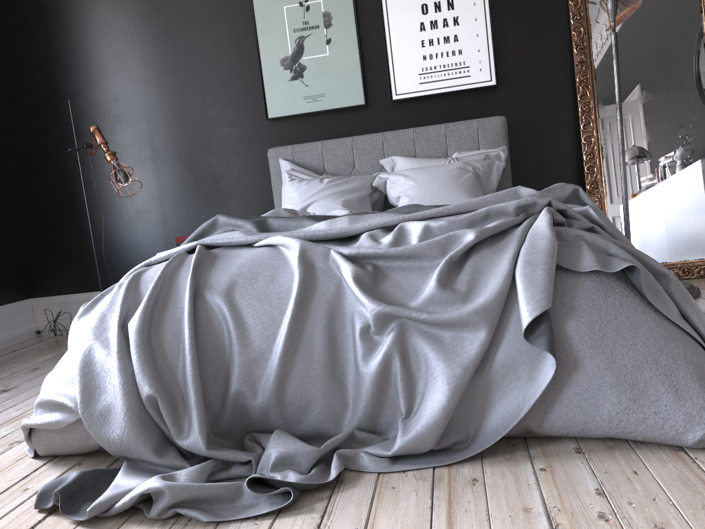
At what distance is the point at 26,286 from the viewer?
17.3ft

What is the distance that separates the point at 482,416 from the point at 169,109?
3.97 m

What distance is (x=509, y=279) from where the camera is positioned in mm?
1900

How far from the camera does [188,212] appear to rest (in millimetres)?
4978

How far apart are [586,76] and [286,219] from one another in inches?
109

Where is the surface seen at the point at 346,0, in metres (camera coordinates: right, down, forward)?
(-0.04, -2.05, 4.52)

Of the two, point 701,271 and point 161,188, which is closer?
point 701,271

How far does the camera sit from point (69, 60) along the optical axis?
195 inches

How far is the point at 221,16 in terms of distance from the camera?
4.73 metres

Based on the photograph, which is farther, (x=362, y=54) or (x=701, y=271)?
(x=362, y=54)

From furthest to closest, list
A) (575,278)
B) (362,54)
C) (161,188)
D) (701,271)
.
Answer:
1. (161,188)
2. (362,54)
3. (701,271)
4. (575,278)

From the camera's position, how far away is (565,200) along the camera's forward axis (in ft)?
7.97

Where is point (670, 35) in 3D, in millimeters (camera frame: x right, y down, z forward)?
(2190, -1662, 4208)

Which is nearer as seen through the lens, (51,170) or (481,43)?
(481,43)

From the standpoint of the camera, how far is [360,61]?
15.0 feet

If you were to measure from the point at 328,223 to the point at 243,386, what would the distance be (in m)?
0.83

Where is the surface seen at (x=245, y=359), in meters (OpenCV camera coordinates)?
(-0.35, 0.27, 2.00)

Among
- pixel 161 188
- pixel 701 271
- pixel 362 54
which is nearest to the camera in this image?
pixel 701 271

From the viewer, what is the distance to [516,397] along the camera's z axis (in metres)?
1.82

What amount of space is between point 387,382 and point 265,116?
132 inches

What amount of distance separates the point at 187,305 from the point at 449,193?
7.32 ft

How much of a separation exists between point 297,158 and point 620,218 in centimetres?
238

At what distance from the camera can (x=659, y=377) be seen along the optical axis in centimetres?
173
